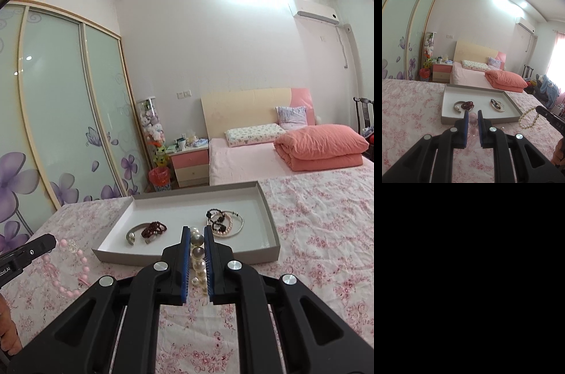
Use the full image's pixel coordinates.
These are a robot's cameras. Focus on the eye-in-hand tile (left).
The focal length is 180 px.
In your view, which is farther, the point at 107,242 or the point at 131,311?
the point at 107,242

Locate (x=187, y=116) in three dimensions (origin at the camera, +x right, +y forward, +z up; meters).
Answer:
(-0.006, 2.178, 0.909)

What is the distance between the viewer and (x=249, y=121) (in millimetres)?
2005

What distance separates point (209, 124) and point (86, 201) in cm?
163.5

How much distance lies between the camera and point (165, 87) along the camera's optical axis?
6.665 feet

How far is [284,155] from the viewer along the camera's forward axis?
1.243m

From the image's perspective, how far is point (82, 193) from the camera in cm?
121.2

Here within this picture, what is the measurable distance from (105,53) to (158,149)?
1.434 metres

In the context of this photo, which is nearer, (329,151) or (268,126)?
(329,151)

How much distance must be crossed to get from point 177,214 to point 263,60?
7.630ft

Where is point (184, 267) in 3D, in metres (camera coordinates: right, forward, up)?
(-0.002, 0.076, -0.037)

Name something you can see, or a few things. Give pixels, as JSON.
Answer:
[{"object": "pink bead bracelet", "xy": [68, 270]}]

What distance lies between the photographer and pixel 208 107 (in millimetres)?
2022

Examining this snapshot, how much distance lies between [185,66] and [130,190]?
65.49 inches

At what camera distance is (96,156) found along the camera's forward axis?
142.6 centimetres

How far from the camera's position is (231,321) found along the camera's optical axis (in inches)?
6.43

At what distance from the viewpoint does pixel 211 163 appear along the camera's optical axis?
1.554 metres

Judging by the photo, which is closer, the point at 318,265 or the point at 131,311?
the point at 131,311
